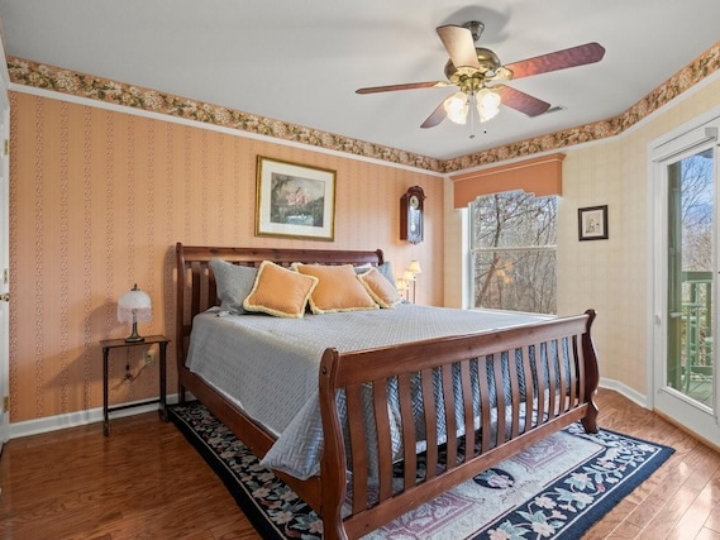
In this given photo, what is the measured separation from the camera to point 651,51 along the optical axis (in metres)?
2.40

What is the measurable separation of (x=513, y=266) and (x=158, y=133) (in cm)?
373

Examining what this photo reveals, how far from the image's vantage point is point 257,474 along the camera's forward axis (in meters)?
2.18

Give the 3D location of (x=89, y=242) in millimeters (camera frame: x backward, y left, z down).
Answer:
(-2977, 1907, -197)

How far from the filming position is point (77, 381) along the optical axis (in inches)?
116

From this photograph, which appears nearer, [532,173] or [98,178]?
[98,178]

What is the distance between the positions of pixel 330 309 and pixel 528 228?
2564mm

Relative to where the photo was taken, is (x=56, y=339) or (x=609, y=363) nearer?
(x=56, y=339)

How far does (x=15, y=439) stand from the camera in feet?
8.86

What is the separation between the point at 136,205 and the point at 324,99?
1.64 metres

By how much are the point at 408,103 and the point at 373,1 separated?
1276 millimetres

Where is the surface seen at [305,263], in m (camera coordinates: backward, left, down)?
(-3.86, 0.50, -0.06)

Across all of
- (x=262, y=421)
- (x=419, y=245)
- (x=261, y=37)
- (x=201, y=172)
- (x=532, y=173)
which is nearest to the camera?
(x=262, y=421)

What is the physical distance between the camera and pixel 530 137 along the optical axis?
163 inches

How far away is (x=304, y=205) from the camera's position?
3.99 meters

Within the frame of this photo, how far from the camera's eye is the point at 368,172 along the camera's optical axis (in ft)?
14.7

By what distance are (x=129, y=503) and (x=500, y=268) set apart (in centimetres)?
406

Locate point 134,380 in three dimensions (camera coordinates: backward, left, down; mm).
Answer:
(-3154, 1687, 827)

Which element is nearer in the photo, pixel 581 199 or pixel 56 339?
pixel 56 339

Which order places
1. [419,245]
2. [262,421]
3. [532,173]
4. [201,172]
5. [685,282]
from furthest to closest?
[419,245]
[532,173]
[201,172]
[685,282]
[262,421]

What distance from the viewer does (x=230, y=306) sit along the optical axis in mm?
3036

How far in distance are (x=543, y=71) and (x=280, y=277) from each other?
218 cm

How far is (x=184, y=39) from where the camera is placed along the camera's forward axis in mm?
2421
